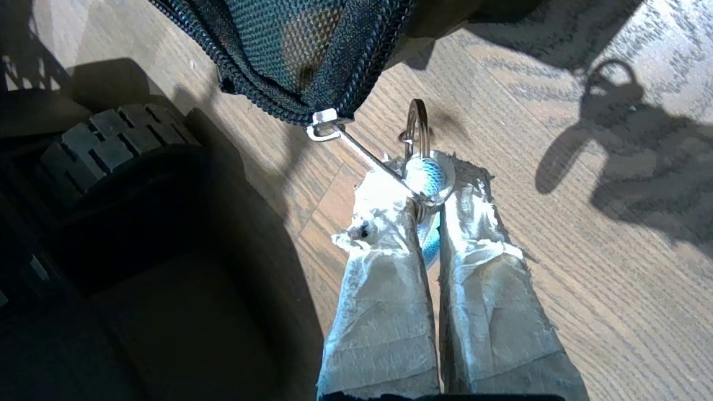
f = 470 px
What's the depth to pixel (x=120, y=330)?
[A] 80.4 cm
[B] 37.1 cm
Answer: B
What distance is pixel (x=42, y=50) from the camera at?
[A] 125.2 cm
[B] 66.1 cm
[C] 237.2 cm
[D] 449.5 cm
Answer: B
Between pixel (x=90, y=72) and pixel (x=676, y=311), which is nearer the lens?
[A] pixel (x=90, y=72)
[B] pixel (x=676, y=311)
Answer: B
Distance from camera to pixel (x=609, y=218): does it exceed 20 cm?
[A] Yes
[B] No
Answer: A
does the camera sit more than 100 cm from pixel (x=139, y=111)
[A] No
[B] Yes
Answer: A
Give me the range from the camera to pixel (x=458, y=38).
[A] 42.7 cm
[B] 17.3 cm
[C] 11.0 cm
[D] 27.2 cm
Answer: D
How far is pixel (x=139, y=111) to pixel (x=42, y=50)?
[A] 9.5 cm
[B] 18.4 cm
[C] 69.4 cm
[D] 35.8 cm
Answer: D
